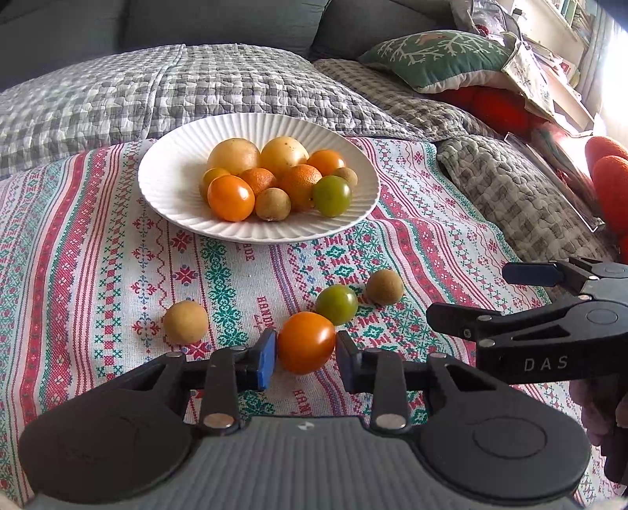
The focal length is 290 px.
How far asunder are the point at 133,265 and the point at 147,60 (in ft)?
1.77

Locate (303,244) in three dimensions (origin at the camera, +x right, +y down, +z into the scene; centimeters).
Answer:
(-0.2, -1.8, 22.8)

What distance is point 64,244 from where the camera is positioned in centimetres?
17.9

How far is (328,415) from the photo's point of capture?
151 millimetres

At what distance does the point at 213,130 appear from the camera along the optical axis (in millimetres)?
281

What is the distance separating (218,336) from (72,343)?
0.328 ft

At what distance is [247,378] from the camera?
99 millimetres

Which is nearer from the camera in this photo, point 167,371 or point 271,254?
point 167,371

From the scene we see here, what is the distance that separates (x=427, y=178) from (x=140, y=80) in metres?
0.42

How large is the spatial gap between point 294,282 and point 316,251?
3.3cm

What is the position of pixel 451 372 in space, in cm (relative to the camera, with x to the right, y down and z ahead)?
(4.9, 3.5, 8.6)

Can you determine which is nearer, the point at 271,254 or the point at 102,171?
the point at 271,254

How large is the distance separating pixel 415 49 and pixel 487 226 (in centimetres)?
44.4

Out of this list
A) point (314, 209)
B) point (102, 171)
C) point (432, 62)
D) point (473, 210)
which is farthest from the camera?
point (432, 62)

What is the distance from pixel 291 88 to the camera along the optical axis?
0.35 metres

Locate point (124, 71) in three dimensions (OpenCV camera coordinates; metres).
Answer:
(-0.293, -0.317, 0.323)

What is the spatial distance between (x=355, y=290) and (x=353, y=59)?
2.673ft

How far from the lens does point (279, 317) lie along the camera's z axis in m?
0.19

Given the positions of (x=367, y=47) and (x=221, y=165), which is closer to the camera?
(x=221, y=165)

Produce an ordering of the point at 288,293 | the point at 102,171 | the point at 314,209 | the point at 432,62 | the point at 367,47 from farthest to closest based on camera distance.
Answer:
the point at 367,47, the point at 432,62, the point at 102,171, the point at 314,209, the point at 288,293

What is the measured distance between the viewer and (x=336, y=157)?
0.24m

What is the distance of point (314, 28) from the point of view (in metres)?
0.64

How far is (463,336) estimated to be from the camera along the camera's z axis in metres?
0.14
